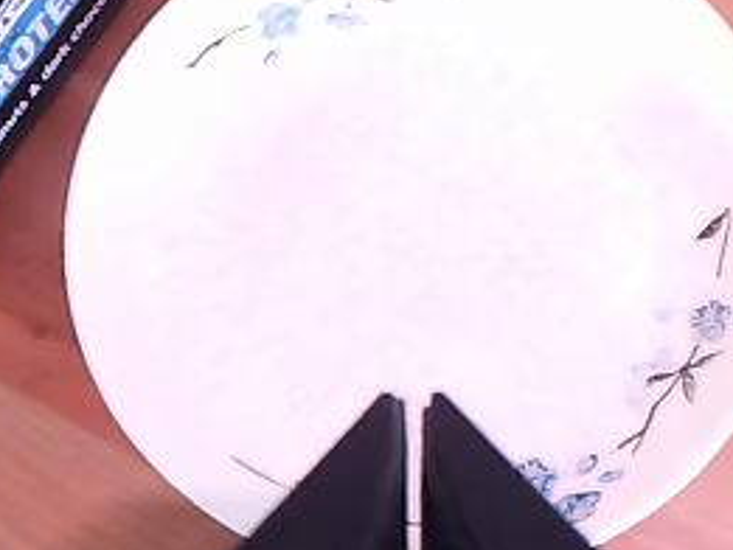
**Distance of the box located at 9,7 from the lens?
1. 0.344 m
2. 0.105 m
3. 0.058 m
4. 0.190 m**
1. 0.344 m

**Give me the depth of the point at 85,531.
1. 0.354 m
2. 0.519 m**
1. 0.354 m

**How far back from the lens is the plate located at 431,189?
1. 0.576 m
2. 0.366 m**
2. 0.366 m

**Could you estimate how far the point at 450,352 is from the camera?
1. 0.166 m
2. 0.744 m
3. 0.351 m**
3. 0.351 m

